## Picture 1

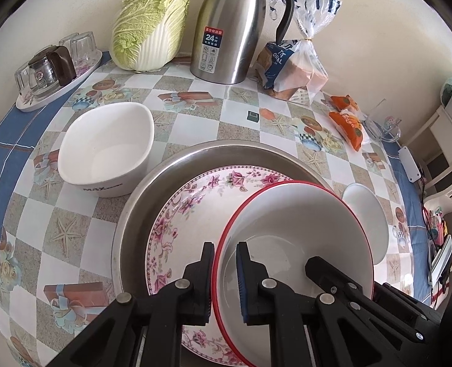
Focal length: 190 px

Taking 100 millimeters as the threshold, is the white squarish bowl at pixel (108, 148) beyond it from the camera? yes
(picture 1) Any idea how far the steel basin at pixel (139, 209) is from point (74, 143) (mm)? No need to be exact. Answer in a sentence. Taking depth into account, the steel basin at pixel (139, 209) and point (74, 143) are 129 millimeters apart.
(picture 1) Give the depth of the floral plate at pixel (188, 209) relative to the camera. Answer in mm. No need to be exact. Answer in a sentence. The distance from the camera to the floral plate at pixel (188, 209) is 164 millimeters.
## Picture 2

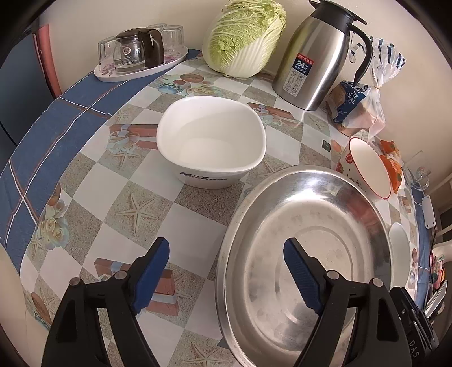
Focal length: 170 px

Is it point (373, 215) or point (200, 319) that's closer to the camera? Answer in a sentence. In this photo, of point (373, 215) and point (200, 319), the one closer to the camera is point (200, 319).
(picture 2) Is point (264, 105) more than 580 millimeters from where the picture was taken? no
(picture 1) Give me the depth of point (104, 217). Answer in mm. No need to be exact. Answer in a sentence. From where the picture was taken, point (104, 217) is about 180 millimeters away.
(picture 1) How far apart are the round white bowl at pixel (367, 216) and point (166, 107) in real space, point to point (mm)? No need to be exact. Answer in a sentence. The distance from the round white bowl at pixel (367, 216) to point (166, 107) is 360 millimeters.
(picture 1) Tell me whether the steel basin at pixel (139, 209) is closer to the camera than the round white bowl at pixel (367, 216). yes
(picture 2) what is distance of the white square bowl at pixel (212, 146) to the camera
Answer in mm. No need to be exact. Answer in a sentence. The camera's distance to the white square bowl at pixel (212, 146) comes out to 228 millimeters.
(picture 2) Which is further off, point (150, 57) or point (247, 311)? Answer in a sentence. Of point (150, 57) and point (247, 311), the one sitting further away is point (150, 57).
